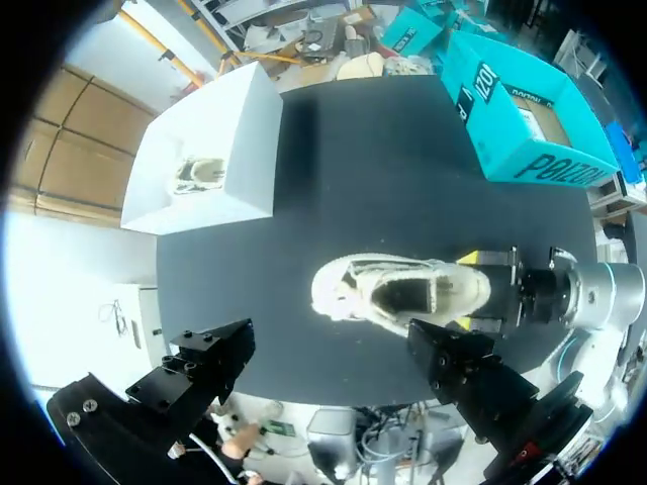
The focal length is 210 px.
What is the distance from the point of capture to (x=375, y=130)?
0.351 m

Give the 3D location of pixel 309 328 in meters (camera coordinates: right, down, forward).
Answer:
(-0.034, 0.134, 0.342)

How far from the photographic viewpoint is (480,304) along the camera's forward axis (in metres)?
0.242

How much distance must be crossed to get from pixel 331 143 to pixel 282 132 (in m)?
0.115

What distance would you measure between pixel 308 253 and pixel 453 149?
328 millimetres

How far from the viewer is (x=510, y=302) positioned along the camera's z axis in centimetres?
26.6

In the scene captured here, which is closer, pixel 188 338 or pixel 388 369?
pixel 188 338

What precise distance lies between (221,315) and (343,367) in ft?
0.854

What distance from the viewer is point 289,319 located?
35.1 cm

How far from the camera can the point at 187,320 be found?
16.08 inches

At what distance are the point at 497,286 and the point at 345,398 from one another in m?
0.331

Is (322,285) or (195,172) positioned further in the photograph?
(195,172)

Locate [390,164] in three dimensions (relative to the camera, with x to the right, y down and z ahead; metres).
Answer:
(0.105, -0.148, 0.340)

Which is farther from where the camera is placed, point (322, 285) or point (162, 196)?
point (162, 196)

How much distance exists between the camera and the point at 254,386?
356 mm

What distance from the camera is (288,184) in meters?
0.377

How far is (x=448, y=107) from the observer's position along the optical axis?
32.2 cm

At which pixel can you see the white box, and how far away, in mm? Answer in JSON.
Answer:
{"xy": [217, 152], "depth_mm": 430}

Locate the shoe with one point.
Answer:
(404, 293)
